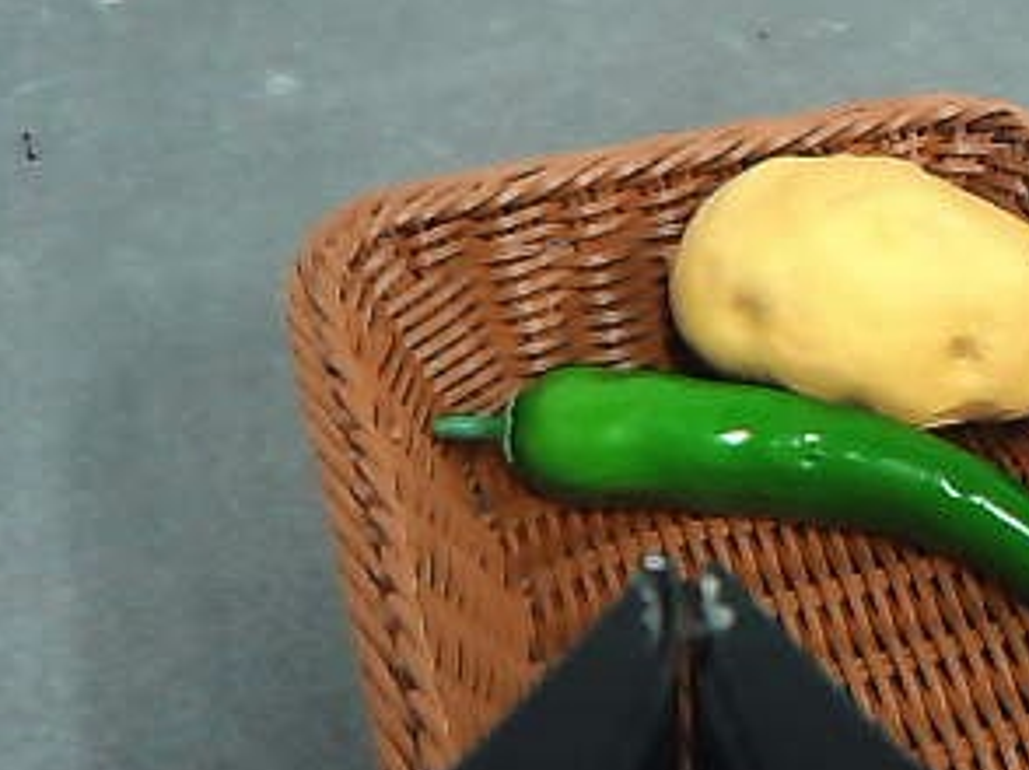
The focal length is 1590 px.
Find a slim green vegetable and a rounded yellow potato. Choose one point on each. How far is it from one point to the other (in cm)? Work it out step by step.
Slim green vegetable: pixel (593, 435), depth ≈ 35.2 cm
Rounded yellow potato: pixel (855, 278), depth ≈ 34.7 cm
Offset in the image plane ≈ 6.8 cm
Depth offset = 35.2 - 34.7 = 0.5 cm
Straight-line distance = √(offset in the image plane² + depth offset²) = √(6.8² + 0.5²) = 6.8 cm
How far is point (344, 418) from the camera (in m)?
0.32
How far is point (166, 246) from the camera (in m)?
0.46
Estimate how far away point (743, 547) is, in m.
0.36
